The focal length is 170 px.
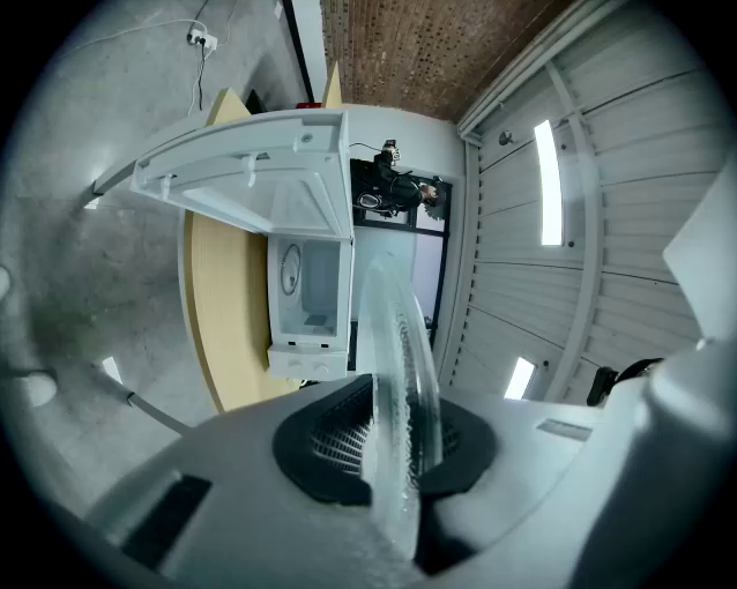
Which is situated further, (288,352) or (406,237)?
(406,237)

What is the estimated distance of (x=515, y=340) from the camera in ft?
5.40

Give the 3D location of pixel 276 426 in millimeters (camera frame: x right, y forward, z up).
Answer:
(-36, 54, -52)

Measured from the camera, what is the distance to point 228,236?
0.970 feet

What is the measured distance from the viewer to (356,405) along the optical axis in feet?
0.28

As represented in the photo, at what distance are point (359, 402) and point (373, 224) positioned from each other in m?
2.76

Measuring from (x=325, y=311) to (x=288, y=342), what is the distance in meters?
0.27

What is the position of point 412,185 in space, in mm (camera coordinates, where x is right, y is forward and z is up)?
(367, 1277, 905)

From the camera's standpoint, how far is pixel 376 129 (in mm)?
2038

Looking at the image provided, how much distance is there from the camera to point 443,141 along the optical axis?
213.0cm

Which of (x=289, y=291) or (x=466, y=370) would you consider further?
(x=466, y=370)

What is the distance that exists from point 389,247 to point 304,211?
2554mm

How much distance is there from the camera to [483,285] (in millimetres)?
2265

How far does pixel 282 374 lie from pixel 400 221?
2675 millimetres

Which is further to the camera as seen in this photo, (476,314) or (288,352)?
(476,314)

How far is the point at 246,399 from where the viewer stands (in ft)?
1.23

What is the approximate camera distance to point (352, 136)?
2.04 metres

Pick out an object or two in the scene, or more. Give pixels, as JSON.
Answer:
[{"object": "plate", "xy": [396, 344]}]
